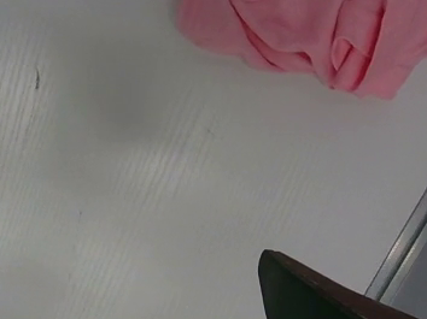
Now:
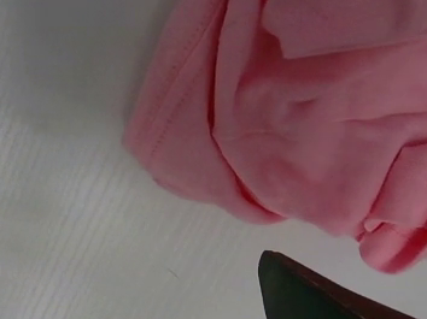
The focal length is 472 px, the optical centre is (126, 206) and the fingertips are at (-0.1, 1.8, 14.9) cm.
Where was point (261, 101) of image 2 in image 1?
out of view
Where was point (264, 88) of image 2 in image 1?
out of view
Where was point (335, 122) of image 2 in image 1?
out of view
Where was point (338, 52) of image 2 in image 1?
out of view
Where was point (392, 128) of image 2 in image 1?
out of view
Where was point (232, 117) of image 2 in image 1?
out of view
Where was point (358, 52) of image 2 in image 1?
out of view
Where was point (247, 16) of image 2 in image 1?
out of view
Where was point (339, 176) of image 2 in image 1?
[309, 22]
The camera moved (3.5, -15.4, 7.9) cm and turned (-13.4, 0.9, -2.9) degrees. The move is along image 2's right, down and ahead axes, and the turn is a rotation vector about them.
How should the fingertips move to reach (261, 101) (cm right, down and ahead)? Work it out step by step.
Match in image 1: out of view, so can't triangulate
Estimated depth: about 15.4 cm
Right of the camera = (x - centre x) * depth / focal length = (261 - 126) * 15.4 / 472 = 4.4 cm
Down from the camera = (y - centre y) * depth / focal length = (101 - 206) * 15.4 / 472 = -3.4 cm
From the fingertips = (right, down, depth) - fingertips = (4.4, -3.4, 15.4) - (-0.1, 1.8, 14.9) = (4.5, -5.2, 0.5) cm
Would the fingertips close on that exact spot? no
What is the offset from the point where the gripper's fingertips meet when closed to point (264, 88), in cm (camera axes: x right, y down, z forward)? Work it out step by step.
Match in image 1: out of view, so can't triangulate
Estimated depth: about 15.2 cm
Right of the camera = (x - centre x) * depth / focal length = (264 - 126) * 15.2 / 472 = 4.4 cm
Down from the camera = (y - centre y) * depth / focal length = (88 - 206) * 15.2 / 472 = -3.8 cm
From the fingertips = (right, down, depth) - fingertips = (4.4, -3.8, 15.2) - (-0.1, 1.8, 14.9) = (4.5, -5.6, 0.3) cm
Would the fingertips close on that exact spot? no
